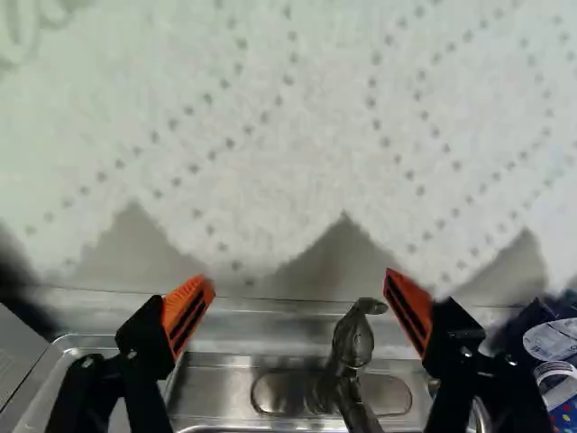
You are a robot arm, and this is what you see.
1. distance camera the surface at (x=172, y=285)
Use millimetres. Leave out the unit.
356
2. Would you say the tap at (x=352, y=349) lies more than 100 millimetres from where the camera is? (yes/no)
Yes
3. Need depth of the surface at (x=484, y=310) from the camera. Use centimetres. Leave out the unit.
38.6
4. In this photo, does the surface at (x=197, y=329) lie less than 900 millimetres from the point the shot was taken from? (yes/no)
Yes
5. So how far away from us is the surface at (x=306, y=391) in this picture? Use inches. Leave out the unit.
13.6
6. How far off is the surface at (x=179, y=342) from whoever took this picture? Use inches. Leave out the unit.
5.2
